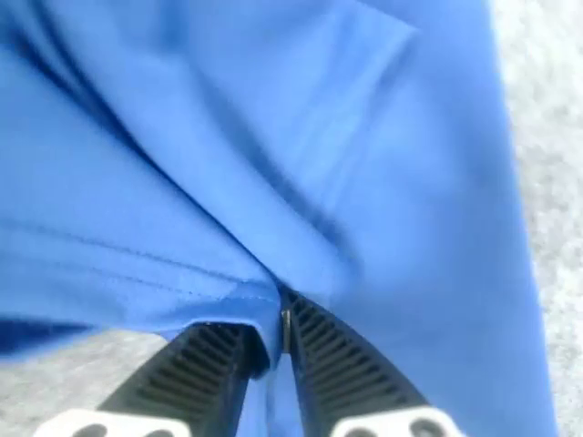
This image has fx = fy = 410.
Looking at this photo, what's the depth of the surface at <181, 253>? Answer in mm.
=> 124mm or so.
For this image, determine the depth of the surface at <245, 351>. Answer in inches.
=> 4.2in.
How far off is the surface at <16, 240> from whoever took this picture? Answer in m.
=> I'd estimate 0.119m.
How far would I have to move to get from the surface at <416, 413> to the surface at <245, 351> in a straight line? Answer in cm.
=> Somewhere around 4.7cm.
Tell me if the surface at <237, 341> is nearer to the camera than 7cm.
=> no
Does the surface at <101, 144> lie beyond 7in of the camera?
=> no
